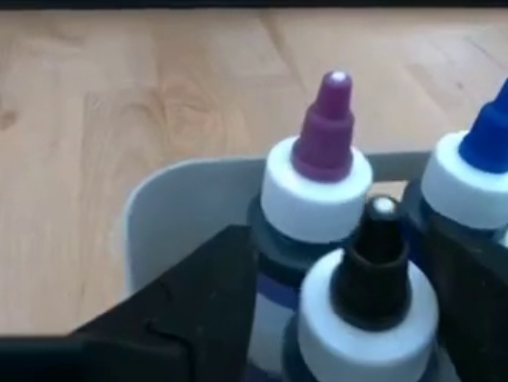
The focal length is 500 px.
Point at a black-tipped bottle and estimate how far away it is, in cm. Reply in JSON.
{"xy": [377, 274], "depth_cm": 8.4}
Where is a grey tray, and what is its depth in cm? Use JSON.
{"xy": [157, 201], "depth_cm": 14.1}
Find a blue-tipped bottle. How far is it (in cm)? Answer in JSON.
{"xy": [491, 164], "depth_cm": 13.1}
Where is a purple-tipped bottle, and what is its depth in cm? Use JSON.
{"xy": [324, 160], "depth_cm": 11.7}
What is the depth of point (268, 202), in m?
0.12
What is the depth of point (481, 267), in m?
0.08
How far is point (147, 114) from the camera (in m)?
0.30
